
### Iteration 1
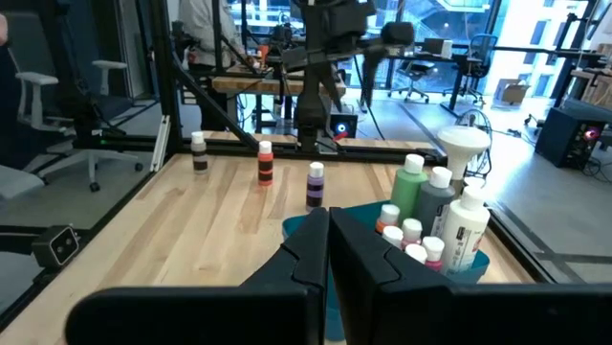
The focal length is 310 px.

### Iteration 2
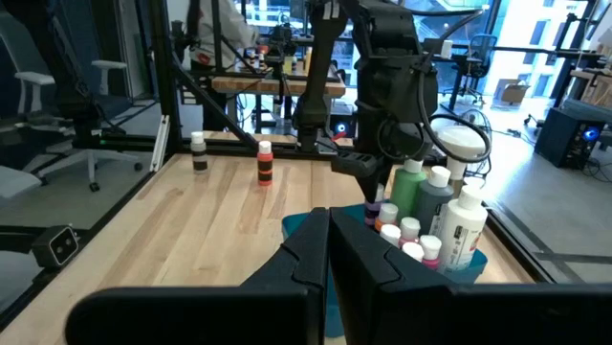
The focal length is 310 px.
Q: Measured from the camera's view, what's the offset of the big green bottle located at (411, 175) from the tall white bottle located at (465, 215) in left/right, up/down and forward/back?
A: left: 1.6 in, up: 1.9 in, forward: 3.4 in
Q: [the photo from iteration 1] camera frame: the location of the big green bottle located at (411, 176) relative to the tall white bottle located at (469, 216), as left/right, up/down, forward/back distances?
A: left: 1.7 in, up: 1.9 in, forward: 3.5 in
